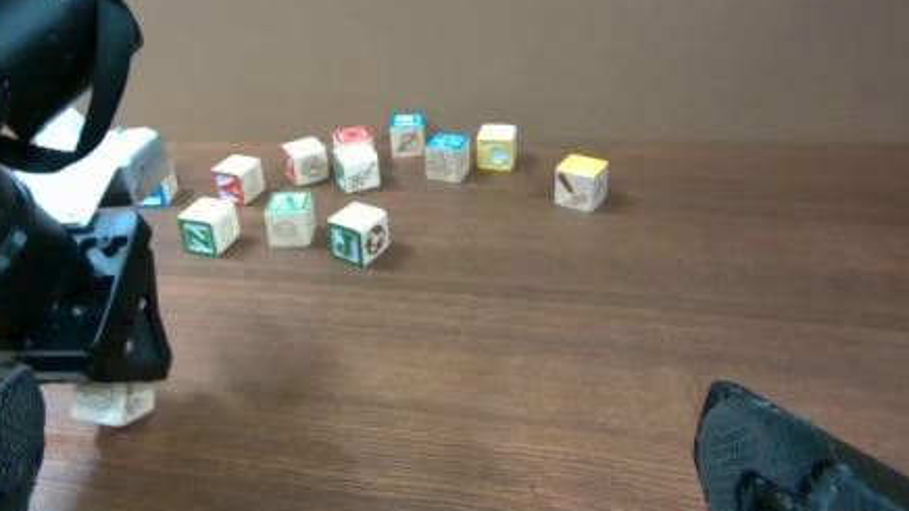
1. Suppose you drive the end effector forward by 60 cm. Would you still come up short of the whitish wooden cube at x=361, y=230? Answer in JSON.
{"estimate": false}
